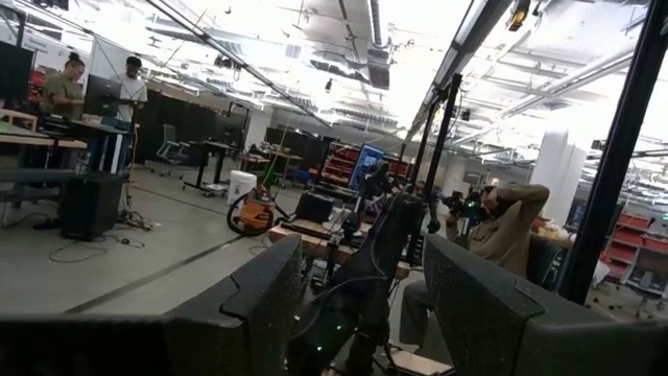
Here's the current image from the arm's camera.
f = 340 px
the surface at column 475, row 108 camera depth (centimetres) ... 548
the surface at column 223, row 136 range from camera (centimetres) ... 587
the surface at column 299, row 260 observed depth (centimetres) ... 9
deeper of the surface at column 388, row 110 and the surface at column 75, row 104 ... surface at column 388, row 110
